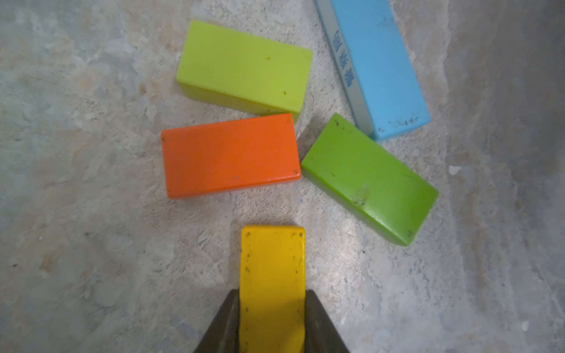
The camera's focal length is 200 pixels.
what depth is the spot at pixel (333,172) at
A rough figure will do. 9 centimeters
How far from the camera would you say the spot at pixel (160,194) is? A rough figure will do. 9 centimeters
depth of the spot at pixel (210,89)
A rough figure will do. 9 centimeters
